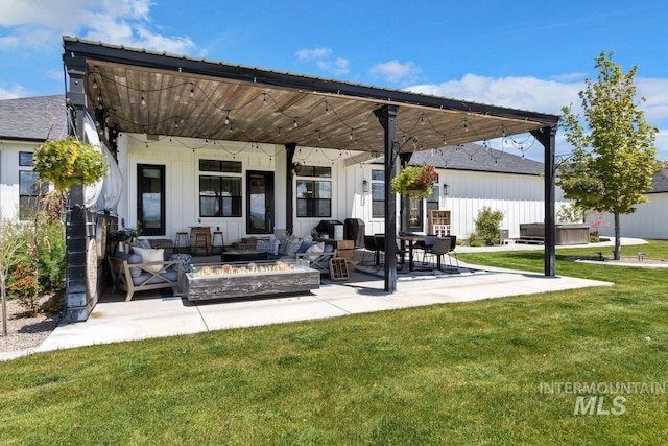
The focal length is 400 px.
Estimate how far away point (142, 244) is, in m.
6.984
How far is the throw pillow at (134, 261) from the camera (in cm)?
591.4
